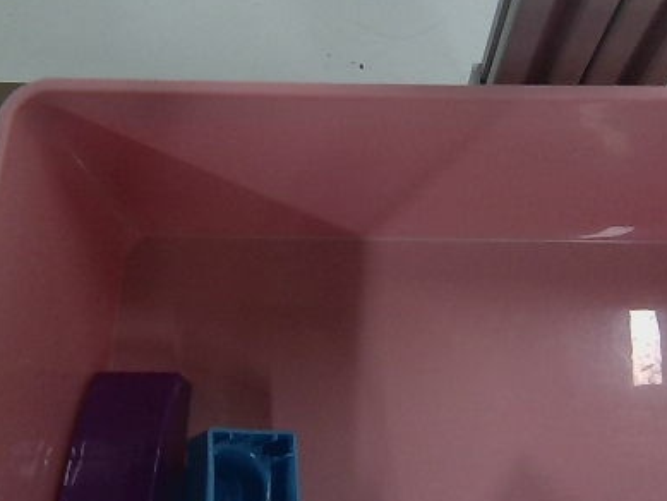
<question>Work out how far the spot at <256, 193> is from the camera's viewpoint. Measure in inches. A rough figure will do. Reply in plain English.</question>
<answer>The spot at <256, 193> appears at a camera distance of 11 inches.</answer>
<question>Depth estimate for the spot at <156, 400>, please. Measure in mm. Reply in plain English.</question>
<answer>The spot at <156, 400> lies at roughly 277 millimetres from the camera.</answer>
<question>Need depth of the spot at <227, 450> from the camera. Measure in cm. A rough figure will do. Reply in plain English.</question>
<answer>From the viewpoint of this photo, the spot at <227, 450> is 26 centimetres away.</answer>
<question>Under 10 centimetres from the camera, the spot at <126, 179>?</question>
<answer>No</answer>
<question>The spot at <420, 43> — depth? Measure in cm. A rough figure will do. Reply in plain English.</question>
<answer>The spot at <420, 43> has a depth from the camera of 49 centimetres.</answer>
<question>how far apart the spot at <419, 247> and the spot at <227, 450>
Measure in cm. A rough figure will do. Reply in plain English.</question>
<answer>The Euclidean distance from the spot at <419, 247> to the spot at <227, 450> measures 11 centimetres.</answer>
